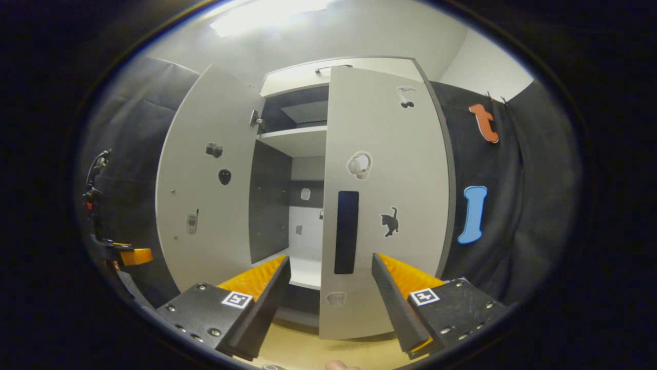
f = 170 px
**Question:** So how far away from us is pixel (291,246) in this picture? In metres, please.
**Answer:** 0.680 m

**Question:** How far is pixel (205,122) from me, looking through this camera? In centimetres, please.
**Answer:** 24.6 cm

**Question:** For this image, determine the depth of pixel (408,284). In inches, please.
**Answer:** 3.4 in

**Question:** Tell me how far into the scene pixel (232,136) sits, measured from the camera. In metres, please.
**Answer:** 0.337 m

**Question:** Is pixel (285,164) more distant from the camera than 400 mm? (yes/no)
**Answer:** yes

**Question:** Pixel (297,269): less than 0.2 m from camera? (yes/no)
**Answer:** no

